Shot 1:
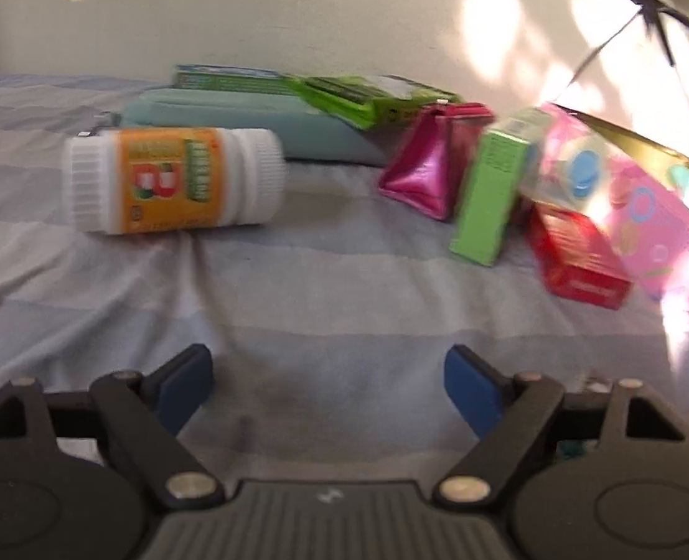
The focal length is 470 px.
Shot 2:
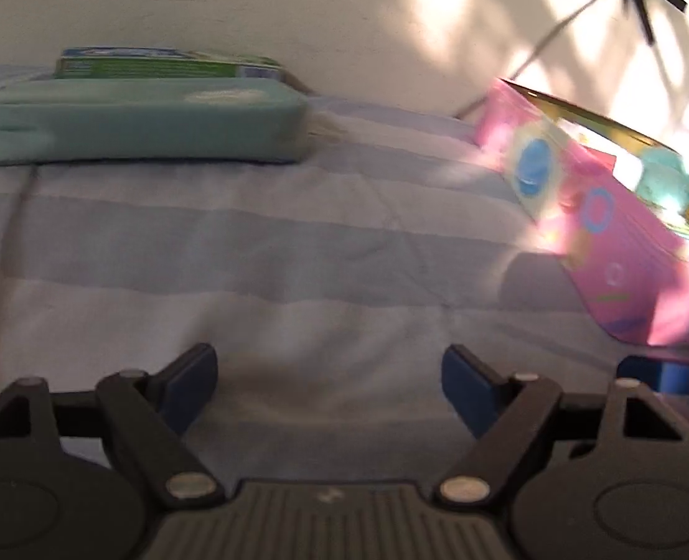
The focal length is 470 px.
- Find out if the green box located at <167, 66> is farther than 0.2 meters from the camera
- yes
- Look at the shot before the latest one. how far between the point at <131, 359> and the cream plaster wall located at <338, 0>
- 0.425 meters
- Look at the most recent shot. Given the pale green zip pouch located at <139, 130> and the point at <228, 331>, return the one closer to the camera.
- the point at <228, 331>
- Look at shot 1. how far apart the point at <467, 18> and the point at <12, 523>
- 0.560 meters
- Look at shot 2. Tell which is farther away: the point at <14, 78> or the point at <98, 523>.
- the point at <14, 78>
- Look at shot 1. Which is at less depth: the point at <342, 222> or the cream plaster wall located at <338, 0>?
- the point at <342, 222>
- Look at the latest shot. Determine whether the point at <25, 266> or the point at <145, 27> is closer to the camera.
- the point at <25, 266>
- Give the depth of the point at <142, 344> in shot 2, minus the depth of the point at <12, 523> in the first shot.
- 0.114 meters
